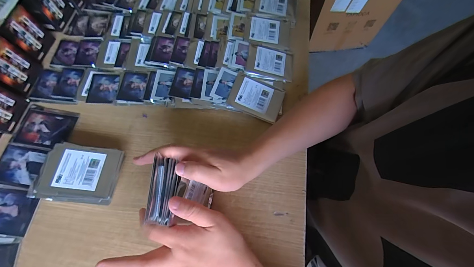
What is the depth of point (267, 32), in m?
0.479
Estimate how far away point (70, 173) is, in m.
0.344
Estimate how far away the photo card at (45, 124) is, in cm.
41.8
